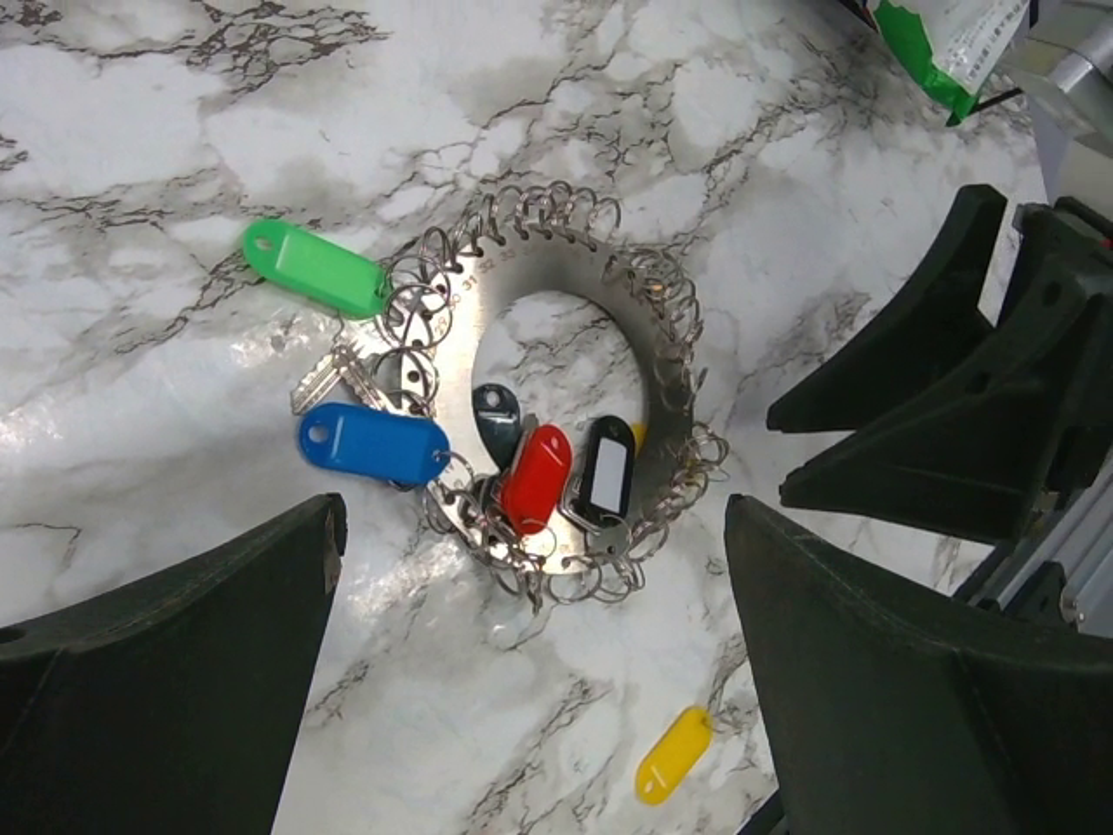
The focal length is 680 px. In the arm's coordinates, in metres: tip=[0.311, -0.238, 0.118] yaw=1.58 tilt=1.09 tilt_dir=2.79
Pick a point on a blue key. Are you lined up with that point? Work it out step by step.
Blue key: pixel (350, 439)
Spot straight below the gripper: (374, 507)
Error right in the image ≈ -0.013 m
Error up in the image ≈ 0.022 m
Image right, in the arm's axes = (cos(yaw), sin(yaw)) = (cos(1.58), sin(1.58)) = (-0.009, 1.000)
Image up, in the arm's axes = (-sin(yaw), cos(yaw)) = (-1.000, -0.009)
Move = error right · image right + error up · image up = -0.013 · (-0.009, 1.000) + 0.022 · (-1.000, -0.009) = (-0.022, -0.013) m
Goal = tip + move = (0.311, -0.238) + (-0.022, -0.013) = (0.289, -0.251) m
Distance to move = √((-0.022)² + (-0.013)²) = 0.026 m
Lined up (within 0.02 m)? 0.026 ≥ 0.02, so no
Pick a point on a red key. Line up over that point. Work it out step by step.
Red key: pixel (534, 482)
Spot straight below the gripper: (374, 507)
Error right in the image ≈ 0.055 m
Error up in the image ≈ 0.008 m
Image right, in the arm's axes = (cos(yaw), sin(yaw)) = (cos(1.58), sin(1.58)) = (-0.009, 1.000)
Image up, in the arm's axes = (-sin(yaw), cos(yaw)) = (-1.000, -0.009)
Move = error right · image right + error up · image up = 0.055 · (-0.009, 1.000) + 0.008 · (-1.000, -0.009) = (-0.008, 0.055) m
Goal = tip + move = (0.311, -0.238) + (-0.008, 0.055) = (0.303, -0.183) m
Distance to move = √((-0.008)² + 0.055²) = 0.056 m
Lined up to begin with (within 0.02 m)? 0.056 ≥ 0.02, so no
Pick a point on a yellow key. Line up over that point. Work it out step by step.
Yellow key: pixel (686, 740)
Spot straight below the gripper: (374, 507)
Error right in the image ≈ 0.147 m
Error up in the image ≈ -0.106 m
Image right, in the arm's axes = (cos(yaw), sin(yaw)) = (cos(1.58), sin(1.58)) = (-0.009, 1.000)
Image up, in the arm's axes = (-sin(yaw), cos(yaw)) = (-1.000, -0.009)
Move = error right · image right + error up · image up = 0.147 · (-0.009, 1.000) + (-0.106) · (-1.000, -0.009) = (0.105, 0.148) m
Goal = tip + move = (0.311, -0.238) + (0.105, 0.148) = (0.416, -0.090) m
Distance to move = √(0.105² + 0.148²) = 0.181 m
Lined up to begin with (within 0.02 m)? 0.181 ≥ 0.02, so no
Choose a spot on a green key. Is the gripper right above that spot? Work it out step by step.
Green key: pixel (296, 260)
Spot straight below the gripper: (374, 507)
Error right in the image ≈ -0.031 m
Error up in the image ≈ 0.078 m
Image right, in the arm's axes = (cos(yaw), sin(yaw)) = (cos(1.58), sin(1.58)) = (-0.009, 1.000)
Image up, in the arm's axes = (-sin(yaw), cos(yaw)) = (-1.000, -0.009)
Move = error right · image right + error up · image up = -0.031 · (-0.009, 1.000) + 0.078 · (-1.000, -0.009) = (-0.078, -0.032) m
Goal = tip + move = (0.311, -0.238) + (-0.078, -0.032) = (0.233, -0.270) m
Distance to move = √((-0.078)² + (-0.032)²) = 0.084 m
Lined up (within 0.02 m)? 0.084 ≥ 0.02, so no
